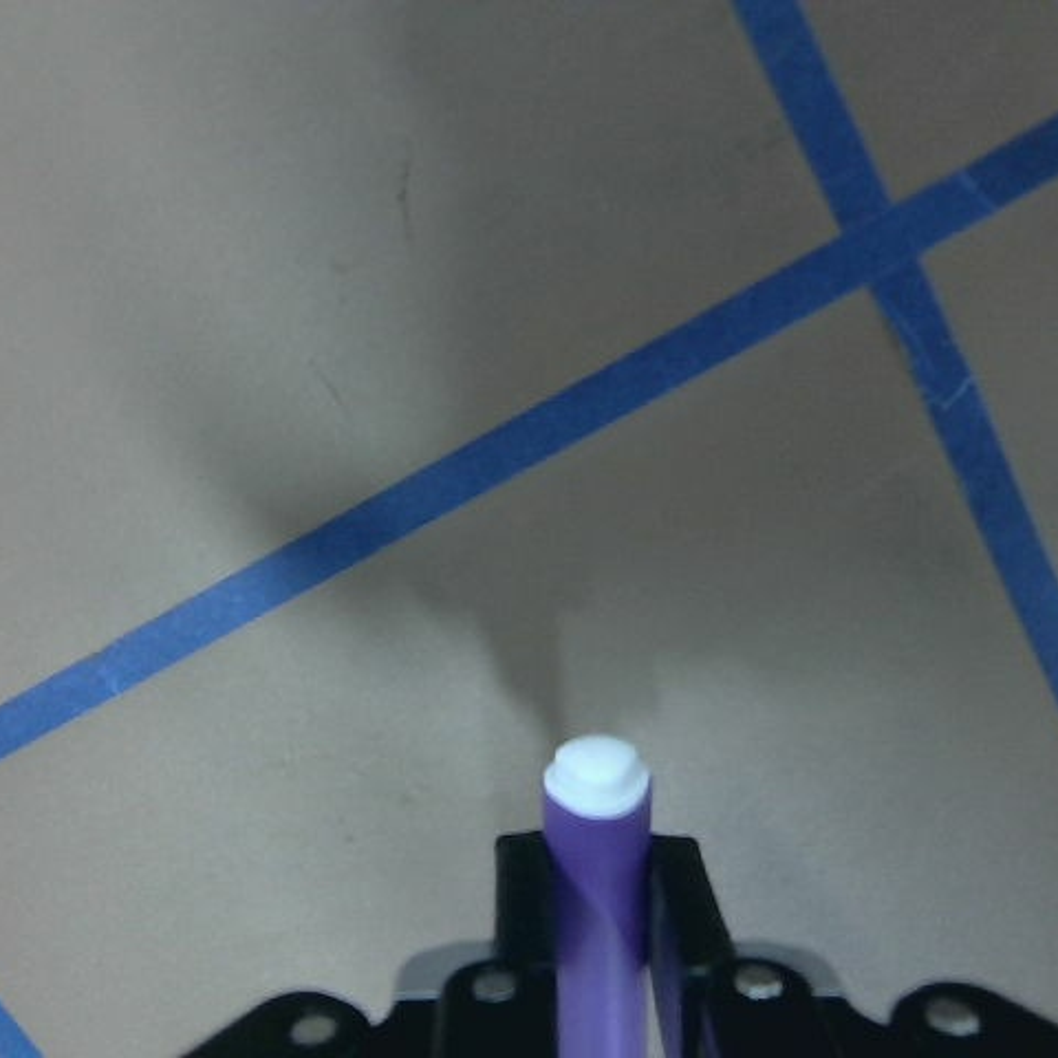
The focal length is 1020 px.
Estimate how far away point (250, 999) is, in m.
0.226
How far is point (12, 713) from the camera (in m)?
0.209
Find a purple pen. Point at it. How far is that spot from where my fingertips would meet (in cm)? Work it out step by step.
Where the fingertips would meet: pixel (596, 899), depth ≈ 16.0 cm
Purple pen: pixel (596, 776), depth ≈ 14.7 cm
Forward = object depth - fingertip depth = 14.7 - 16.0 = -1.3 cm
Right of the fingertips ≈ -0.1 cm
Down from the fingertips ≈ -2.2 cm
Straight-line distance = √(forward² + right² + down²) = √((-1.3)² + (-0.1)² + (-2.2)²) = 2.6 cm
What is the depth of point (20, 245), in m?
0.186
